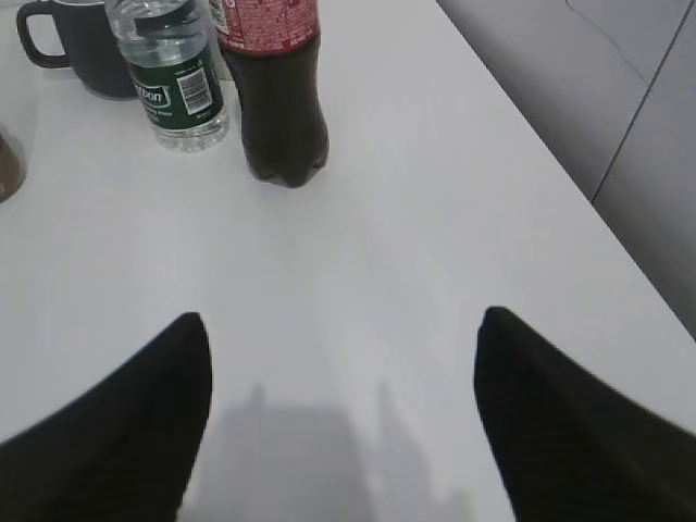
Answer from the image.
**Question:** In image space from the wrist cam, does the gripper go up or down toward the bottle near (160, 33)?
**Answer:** up

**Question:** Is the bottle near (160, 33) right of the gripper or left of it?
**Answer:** left

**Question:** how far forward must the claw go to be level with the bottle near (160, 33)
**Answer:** 0.22m

